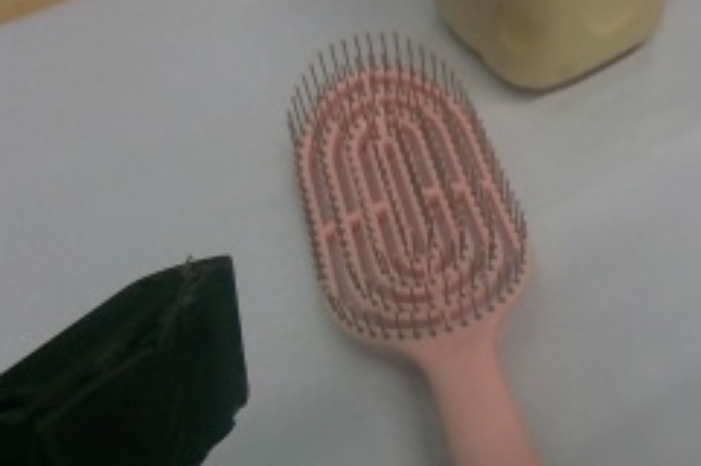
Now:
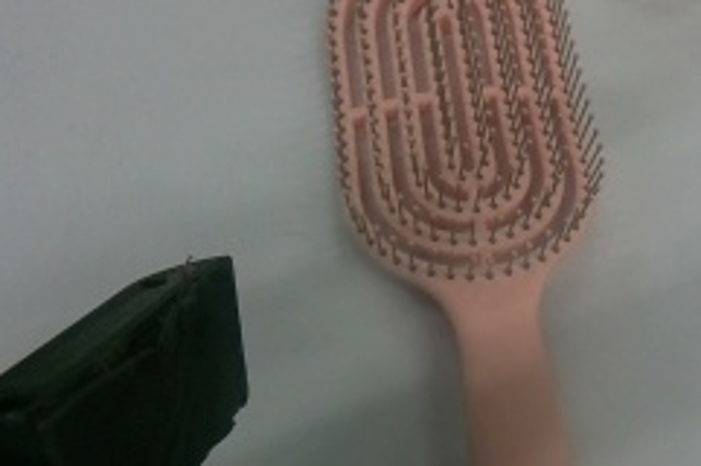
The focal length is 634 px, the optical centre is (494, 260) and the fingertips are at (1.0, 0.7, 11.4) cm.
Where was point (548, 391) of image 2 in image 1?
[515, 415]
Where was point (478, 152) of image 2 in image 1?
[428, 239]
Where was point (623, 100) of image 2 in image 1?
[543, 181]
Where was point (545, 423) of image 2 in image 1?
[513, 438]
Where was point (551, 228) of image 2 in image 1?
[496, 285]
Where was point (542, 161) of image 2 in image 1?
[481, 236]
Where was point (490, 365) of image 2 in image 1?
[459, 398]
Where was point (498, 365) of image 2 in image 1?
[466, 397]
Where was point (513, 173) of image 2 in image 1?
[458, 249]
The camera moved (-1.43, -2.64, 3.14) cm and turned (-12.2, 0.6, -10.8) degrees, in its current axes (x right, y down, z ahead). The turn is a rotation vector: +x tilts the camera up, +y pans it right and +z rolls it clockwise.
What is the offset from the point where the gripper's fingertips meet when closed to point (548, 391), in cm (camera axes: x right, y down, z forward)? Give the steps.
Match in image 1: (515, 415)
Lens distortion: small
Corrected for the turn = (515, 415) rotated by (12.2, -0.6, 10.8) degrees = (492, 278)
Parallax in y = 278 - 391 = -113 px
Pixels from centre = 278 - 260 = 18 px
Depth = (focal length × move down - pixels from centre × move ahead) / parallax = (634 × (-2.64) - 18 × 3.14) / (-113) = (-1673.76 - 56.52) / (-113) = -1730.28 / (-113) = 15.3 cm
Right of the camera = (x - centre x) × depth / focal length = (548 - 494) × 15.3 / 634 = 1.3 cm
Down from the camera = (y - centre y) × depth / focal length = (391 - 260) × 15.3 / 634 = 3.2 cm
Offset = (right, down, depth) - fingertips = (1.3, 3.2, 15.3) - (1.0, 0.7, 11.4) = (0.3, 2.5, 3.9) cm
Would the fingertips close on that exact spot? no
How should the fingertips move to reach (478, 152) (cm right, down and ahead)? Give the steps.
Match in image 1: (428, 239)
Lens distortion: small
Corrected for the turn = (428, 239) rotated by (12.2, -0.6, 10.8) degrees = (437, 88)
Parallax in y = 88 - 152 = -64 px
Pixels from centre = 88 - 260 = -172 px
Depth = (focal length × move down - pixels from centre × move ahead) / parallax = (634 × (-2.64) - (-172) × 3.14) / (-64) = (-1673.76 - (-540.08)) / (-64) = -1133.68 / (-64) = 17.7 cm
Right of the camera = (x - centre x) × depth / focal length = (478 - 494) × 17.7 / 634 = -0.4 cm
Down from the camera = (y - centre y) × depth / focal length = (152 - 260) × 17.7 / 634 = -3.0 cm
Offset = (right, down, depth) - fingertips = (-0.4, -3.0, 17.7) - (1.0, 0.7, 11.4) = (-1.4, -3.7, 6.3) cm
Would the fingertips close on that exact spot? no
